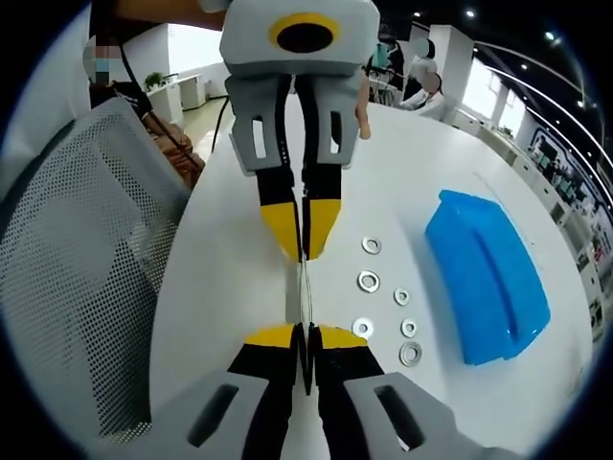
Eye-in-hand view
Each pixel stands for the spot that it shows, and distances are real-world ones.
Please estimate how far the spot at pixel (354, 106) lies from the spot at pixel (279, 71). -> 5.1 centimetres
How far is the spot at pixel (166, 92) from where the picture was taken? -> 181.5 centimetres
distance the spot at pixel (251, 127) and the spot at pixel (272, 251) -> 10.0 centimetres
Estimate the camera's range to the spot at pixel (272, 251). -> 16.7 centimetres
